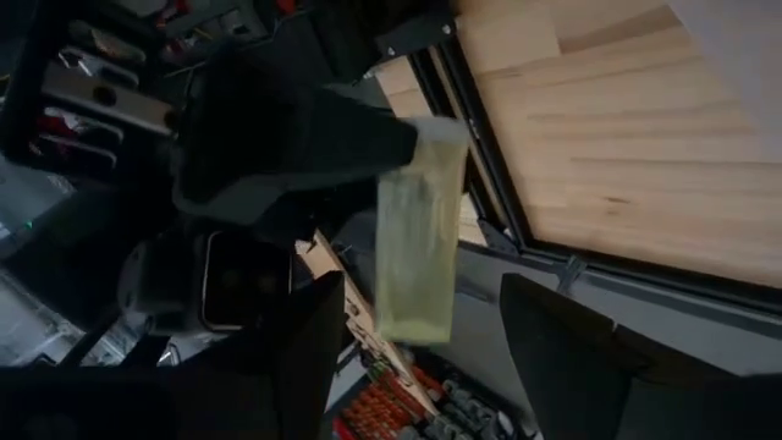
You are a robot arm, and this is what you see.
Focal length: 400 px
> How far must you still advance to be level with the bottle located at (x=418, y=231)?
~0.021 metres.
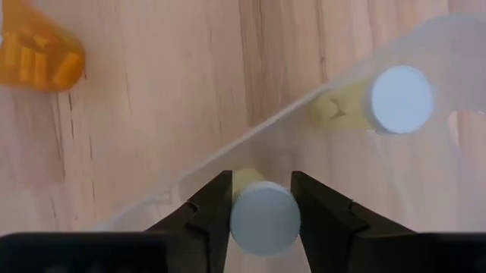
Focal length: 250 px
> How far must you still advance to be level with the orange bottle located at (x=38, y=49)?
~0.032 metres.
